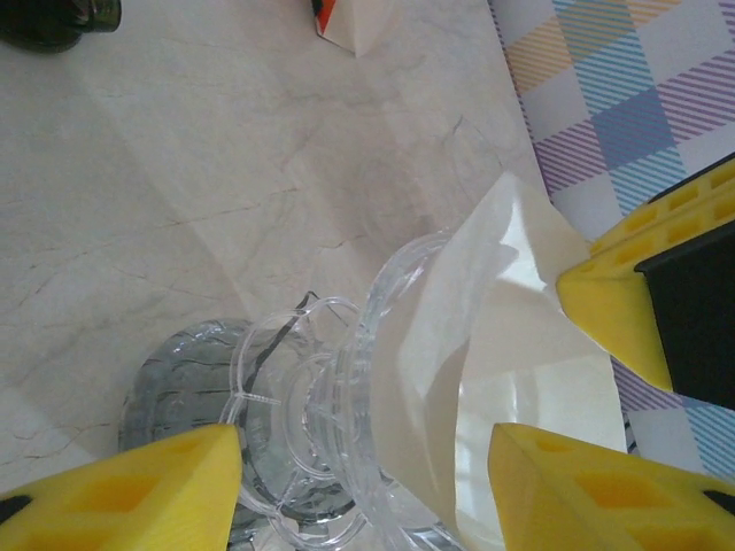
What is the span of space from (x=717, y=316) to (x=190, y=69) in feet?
1.025

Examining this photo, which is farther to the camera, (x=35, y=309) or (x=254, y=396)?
(x=35, y=309)

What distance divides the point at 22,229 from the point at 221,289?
4.01 inches

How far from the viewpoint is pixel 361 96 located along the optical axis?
418 mm

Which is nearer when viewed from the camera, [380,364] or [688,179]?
[380,364]

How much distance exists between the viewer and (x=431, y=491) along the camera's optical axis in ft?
0.313

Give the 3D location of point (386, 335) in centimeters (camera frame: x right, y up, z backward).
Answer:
(0.6, -1.4, -10.8)

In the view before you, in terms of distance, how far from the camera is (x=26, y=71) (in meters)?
0.228

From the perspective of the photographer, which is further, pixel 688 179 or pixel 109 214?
pixel 109 214

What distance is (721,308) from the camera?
0.315ft

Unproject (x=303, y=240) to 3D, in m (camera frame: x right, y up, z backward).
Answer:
(-0.041, 0.026, -0.326)

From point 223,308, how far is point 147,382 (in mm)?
72

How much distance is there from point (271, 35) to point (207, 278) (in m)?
0.215

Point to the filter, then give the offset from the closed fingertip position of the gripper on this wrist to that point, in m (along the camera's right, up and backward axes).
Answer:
[505, 344], offset (0.045, 0.014, -0.048)

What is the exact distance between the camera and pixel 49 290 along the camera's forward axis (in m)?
0.211

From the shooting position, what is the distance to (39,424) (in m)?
0.196

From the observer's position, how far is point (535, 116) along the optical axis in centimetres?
73.3

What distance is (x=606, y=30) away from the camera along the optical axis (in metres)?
0.653
